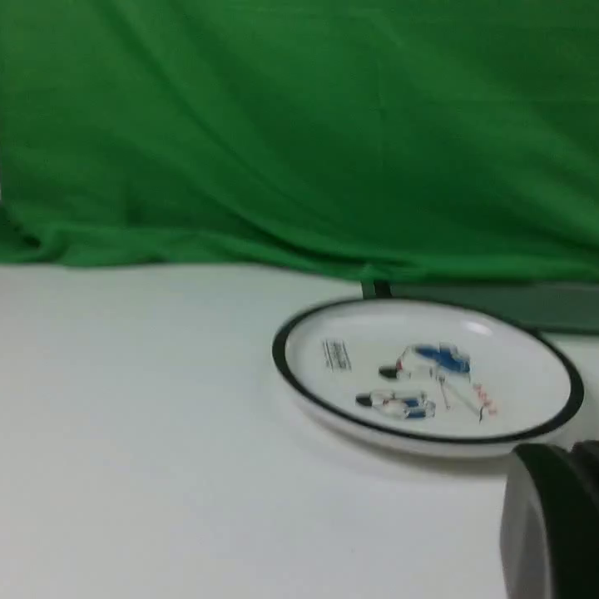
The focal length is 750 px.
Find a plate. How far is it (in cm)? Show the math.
Location: (422, 375)
Edge pixels: (273, 359), (582, 396)
Span in pixels = sqrt((582 - 273)^2 + (396 - 359)^2) = 311 px
Actual span ≈ 18.2 cm
Depth = focal length * actual span / span in pixels = 750 * 18.2 / 311 = 43.9 cm
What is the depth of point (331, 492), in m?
0.384
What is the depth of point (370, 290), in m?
0.617
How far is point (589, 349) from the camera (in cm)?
54.8
